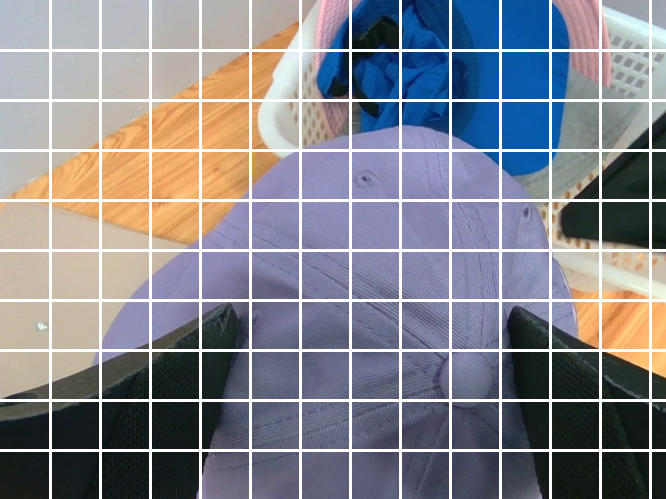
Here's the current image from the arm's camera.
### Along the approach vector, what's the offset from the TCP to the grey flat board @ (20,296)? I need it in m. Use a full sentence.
The gripper's remaining advance to be level with the grey flat board @ (20,296) is 0.124 metres.

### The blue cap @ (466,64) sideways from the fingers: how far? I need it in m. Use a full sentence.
The left/right displacement of the blue cap @ (466,64) relative to the tool tip is 0.081 metres to the right.

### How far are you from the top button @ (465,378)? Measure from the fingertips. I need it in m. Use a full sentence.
The gap between the jaw tips and the top button @ (465,378) is about 0.037 metres.

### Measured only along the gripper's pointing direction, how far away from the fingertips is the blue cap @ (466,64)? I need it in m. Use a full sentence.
The approach-axis offset between the TCP and the blue cap @ (466,64) is 0.314 metres.

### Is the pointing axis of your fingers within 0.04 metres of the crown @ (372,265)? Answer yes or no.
Yes

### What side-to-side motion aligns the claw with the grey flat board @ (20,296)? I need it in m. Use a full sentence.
Lining my fingers up with the grey flat board @ (20,296) takes a sideways move of 0.280 metres to the left.

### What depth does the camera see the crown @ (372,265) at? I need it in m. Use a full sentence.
The camera's distance to the crown @ (372,265) comes out to 0.134 metres.

